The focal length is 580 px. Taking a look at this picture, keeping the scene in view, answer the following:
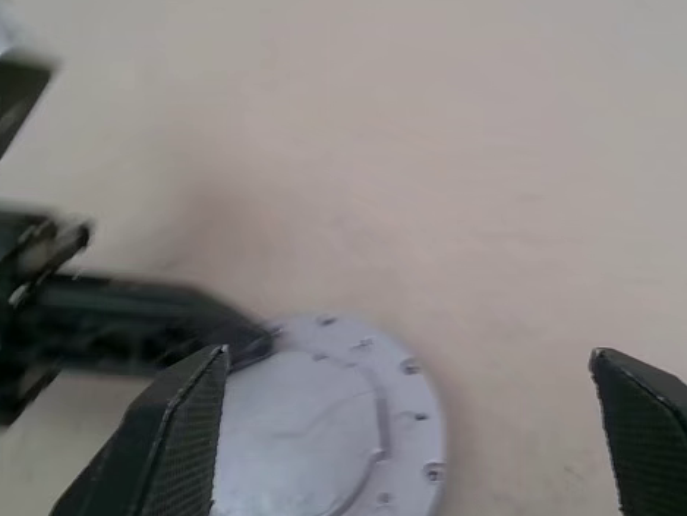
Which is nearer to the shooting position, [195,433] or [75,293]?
[195,433]

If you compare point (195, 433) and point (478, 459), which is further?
point (478, 459)

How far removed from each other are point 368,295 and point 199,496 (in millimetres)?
154

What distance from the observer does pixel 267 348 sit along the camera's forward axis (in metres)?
0.19

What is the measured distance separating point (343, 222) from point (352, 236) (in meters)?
0.01

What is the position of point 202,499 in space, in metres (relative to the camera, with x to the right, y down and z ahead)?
(-0.021, 0.035, 0.083)

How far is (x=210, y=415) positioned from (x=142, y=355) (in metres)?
0.09

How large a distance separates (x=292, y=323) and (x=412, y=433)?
5.6 centimetres

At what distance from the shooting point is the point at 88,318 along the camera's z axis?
0.16 metres

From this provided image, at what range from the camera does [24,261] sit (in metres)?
0.16

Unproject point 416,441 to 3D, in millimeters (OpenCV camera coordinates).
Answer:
(22, 56, 174)

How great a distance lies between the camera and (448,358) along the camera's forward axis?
0.682 feet

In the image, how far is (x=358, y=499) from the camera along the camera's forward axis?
6.56 inches

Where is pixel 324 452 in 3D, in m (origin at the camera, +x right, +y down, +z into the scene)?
(-0.006, 0.058, 0.171)

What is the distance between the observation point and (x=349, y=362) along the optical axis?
190 millimetres

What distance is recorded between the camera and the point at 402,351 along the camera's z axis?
0.19 meters

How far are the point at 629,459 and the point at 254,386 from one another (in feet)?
0.40

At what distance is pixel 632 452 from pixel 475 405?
11.2 centimetres

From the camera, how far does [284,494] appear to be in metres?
0.17

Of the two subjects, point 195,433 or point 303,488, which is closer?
point 195,433

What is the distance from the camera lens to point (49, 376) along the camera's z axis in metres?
0.17
